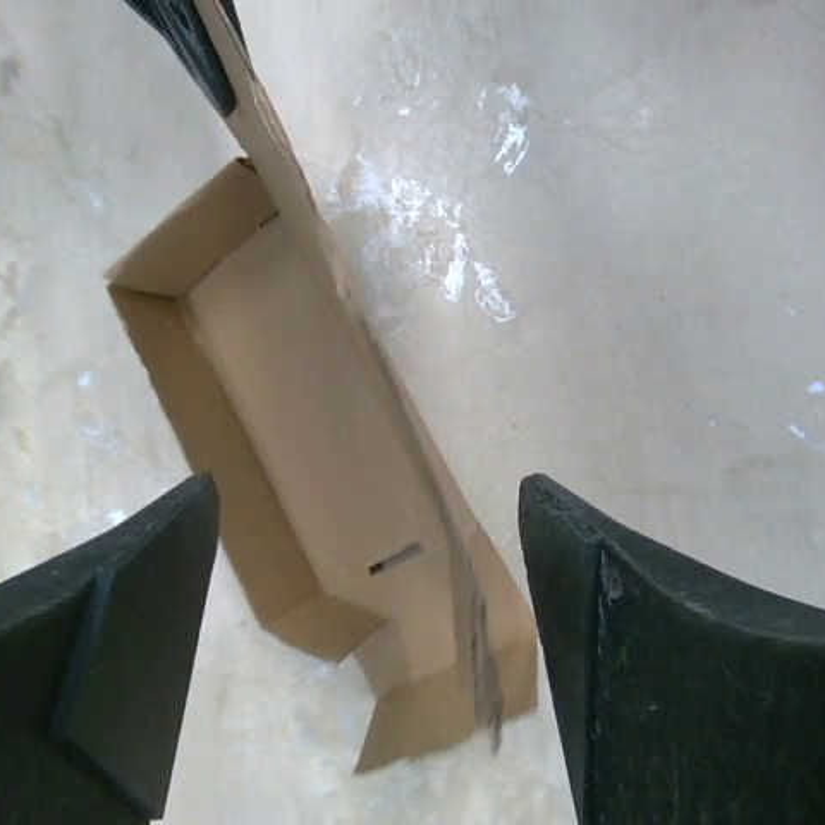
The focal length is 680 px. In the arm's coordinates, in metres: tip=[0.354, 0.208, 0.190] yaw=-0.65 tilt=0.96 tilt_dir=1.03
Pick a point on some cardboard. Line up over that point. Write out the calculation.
Cardboard: at (358, 549)
Where the gripper would land: (434, 476)
Gap right in the image ≈ -0.038 m
Gap up in the image ≈ -0.035 m
Image right, in the arm's axes = (cos(yaw), sin(yaw)) = (cos(-0.65), sin(-0.65)) = (0.796, -0.605)
Image up, in the arm's axes = (-sin(yaw), cos(yaw)) = (0.605, 0.796)
Move = gap right · image right + gap up · image up = -0.038 · (0.796, -0.605) + (-0.035) · (0.605, 0.796) = (-0.051, -0.005) m
Target = tip + move = (0.354, 0.208) + (-0.051, -0.005) = (0.303, 0.203) m
Length of the move = √((-0.051)² + (-0.005)²) = 0.051 m
Lined up already (within 0.02 m)? 0.051 ≥ 0.02, so no
